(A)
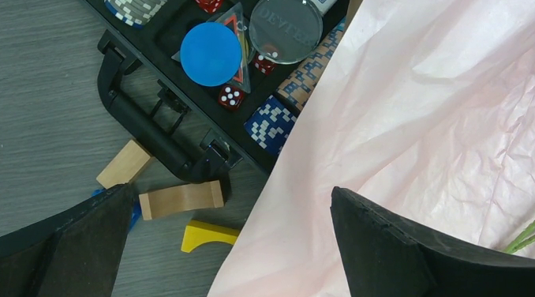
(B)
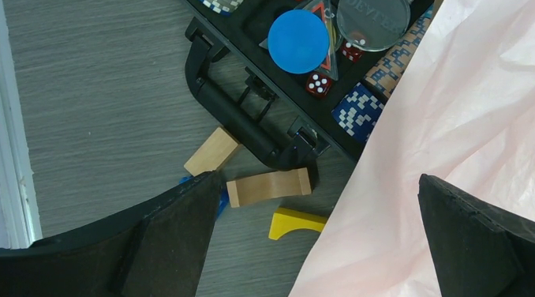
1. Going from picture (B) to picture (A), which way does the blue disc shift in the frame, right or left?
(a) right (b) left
b
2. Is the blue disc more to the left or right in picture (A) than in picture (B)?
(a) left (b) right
a
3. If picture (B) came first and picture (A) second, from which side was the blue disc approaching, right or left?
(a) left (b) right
b
